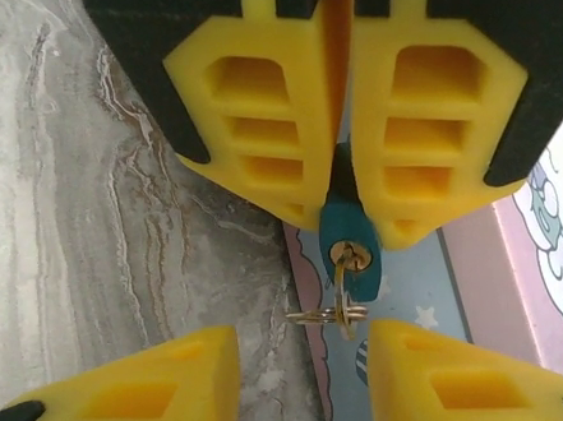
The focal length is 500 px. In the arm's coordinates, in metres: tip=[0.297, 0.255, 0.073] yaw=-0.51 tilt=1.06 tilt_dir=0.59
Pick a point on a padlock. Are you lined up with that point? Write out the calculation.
Padlock: pixel (345, 234)
Going straight down, the gripper lands at: (169, 362)
Gap right in the picture ≈ -0.001 m
Gap up in the picture ≈ 0.018 m
Picture right, in the arm's axes = (cos(yaw), sin(yaw)) = (cos(-0.51), sin(-0.51)) = (0.873, -0.488)
Picture up, in the arm's axes = (-sin(yaw), cos(yaw)) = (0.488, 0.873)
Move = gap right × picture right + gap up × picture up = -0.001 × (0.873, -0.488) + 0.018 × (0.488, 0.873) = (0.008, 0.016) m
Target = tip + move = (0.297, 0.255) + (0.008, 0.016) = (0.305, 0.271) m
Distance to move = √(0.008² + 0.016²) = 0.018 m
Lined up (within 0.02 m)? 0.018 < 0.02, so yes
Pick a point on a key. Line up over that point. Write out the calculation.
Key: pixel (344, 262)
Going straight down, the gripper lands at: (169, 362)
Gap right in the picture ≈ 0.002 m
Gap up in the picture ≈ 0.014 m
Picture right, in the arm's axes = (cos(yaw), sin(yaw)) = (cos(-0.51), sin(-0.51)) = (0.873, -0.488)
Picture up, in the arm's axes = (-sin(yaw), cos(yaw)) = (0.488, 0.873)
Move = gap right × picture right + gap up × picture up = 0.002 × (0.873, -0.488) + 0.014 × (0.488, 0.873) = (0.009, 0.011) m
Target = tip + move = (0.297, 0.255) + (0.009, 0.011) = (0.306, 0.266) m
Distance to move = √(0.009² + 0.011²) = 0.014 m
Already lined up (within 0.02 m)? 0.014 < 0.02, so yes
